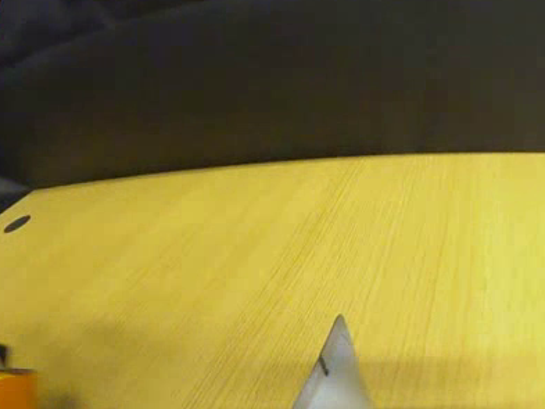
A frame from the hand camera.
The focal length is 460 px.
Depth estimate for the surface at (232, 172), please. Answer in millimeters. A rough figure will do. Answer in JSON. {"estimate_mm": 582}
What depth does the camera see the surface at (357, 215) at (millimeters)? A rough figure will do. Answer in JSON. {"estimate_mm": 400}
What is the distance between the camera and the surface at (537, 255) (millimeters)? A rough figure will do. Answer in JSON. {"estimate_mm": 280}
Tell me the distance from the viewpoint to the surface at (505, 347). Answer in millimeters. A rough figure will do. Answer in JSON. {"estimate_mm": 217}
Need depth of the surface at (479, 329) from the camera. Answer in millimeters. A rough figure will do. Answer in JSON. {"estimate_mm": 237}
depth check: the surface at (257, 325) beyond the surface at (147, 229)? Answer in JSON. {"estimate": false}
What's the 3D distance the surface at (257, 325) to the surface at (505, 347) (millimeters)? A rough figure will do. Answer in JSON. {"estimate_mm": 169}
